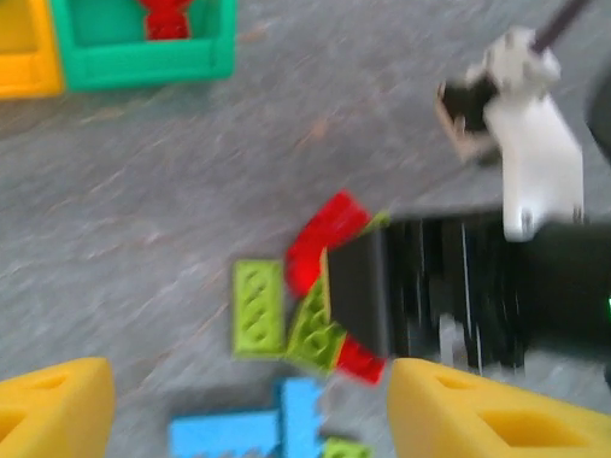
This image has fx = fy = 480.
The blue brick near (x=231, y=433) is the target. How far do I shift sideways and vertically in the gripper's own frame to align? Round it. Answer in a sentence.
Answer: The in-plane displacement from the gripper axis to the blue brick near (x=231, y=433) amounts to 1 centimetre to the left and 17 centimetres down.
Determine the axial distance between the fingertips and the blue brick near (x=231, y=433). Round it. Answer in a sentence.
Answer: Along the gripper's pointing direction, the blue brick near (x=231, y=433) lies ahead of the fingertips by 12 centimetres.
